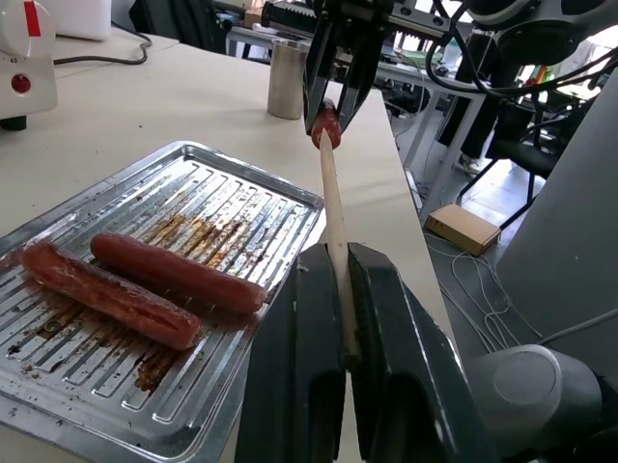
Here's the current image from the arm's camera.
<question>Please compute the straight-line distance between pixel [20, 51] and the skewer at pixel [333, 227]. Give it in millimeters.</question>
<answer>Estimated: 276 mm.</answer>
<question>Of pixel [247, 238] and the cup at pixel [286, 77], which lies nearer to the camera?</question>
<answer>Pixel [247, 238] is closer.</answer>
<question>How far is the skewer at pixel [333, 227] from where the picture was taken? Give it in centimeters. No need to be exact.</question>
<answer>Looks like 11 cm.</answer>
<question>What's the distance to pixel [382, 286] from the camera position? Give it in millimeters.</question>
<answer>Depth: 72 mm.</answer>
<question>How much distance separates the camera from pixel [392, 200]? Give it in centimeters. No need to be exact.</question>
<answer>Somewhere near 35 cm.</answer>
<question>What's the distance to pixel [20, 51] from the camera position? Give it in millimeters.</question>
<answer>Close to 253 mm.</answer>
